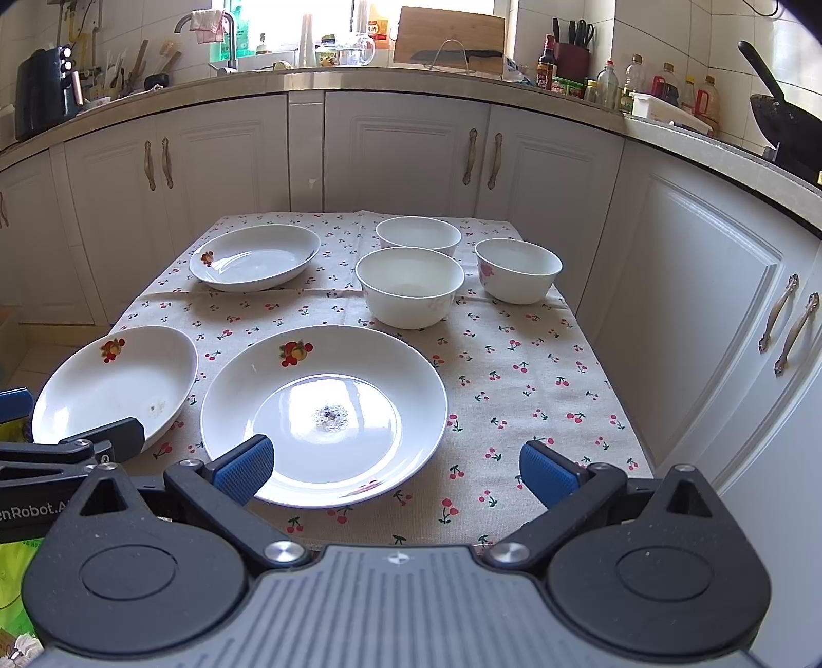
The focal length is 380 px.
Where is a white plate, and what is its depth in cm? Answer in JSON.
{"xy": [352, 409], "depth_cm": 29.3}
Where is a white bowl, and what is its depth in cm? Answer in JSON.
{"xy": [412, 272], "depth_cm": 42.0}
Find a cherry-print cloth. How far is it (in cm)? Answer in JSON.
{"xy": [520, 372], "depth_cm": 34.4}
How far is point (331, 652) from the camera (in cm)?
3.5
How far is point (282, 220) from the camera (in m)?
0.623
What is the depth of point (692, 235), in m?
0.561
